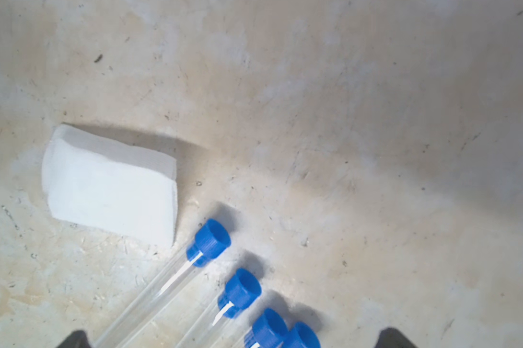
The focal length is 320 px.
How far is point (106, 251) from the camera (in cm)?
18.2
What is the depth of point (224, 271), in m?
0.17
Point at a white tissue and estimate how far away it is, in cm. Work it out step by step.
Location: (109, 181)
Edge pixels: (100, 228), (123, 143)
Apparent size = √((123 − 100)² + (228 − 143)²) = 88 px
Actual size ≈ 4.8 cm
Distance from the camera = focal length × actual size / apparent size = 320 × 4.8 / 88 = 17.5 cm
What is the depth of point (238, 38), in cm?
14.8
